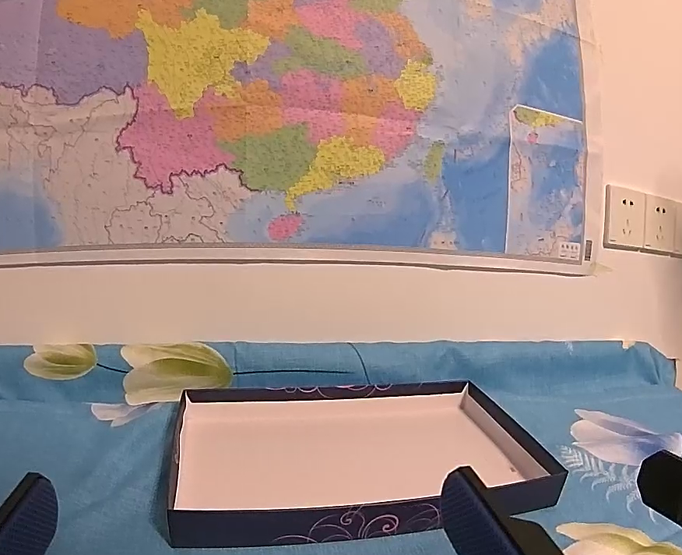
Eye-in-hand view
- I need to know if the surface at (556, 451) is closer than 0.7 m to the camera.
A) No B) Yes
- B
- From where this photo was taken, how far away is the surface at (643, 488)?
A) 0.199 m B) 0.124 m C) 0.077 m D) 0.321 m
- B
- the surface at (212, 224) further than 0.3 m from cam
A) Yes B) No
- A
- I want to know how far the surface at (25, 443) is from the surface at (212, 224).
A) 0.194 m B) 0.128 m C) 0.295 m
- C
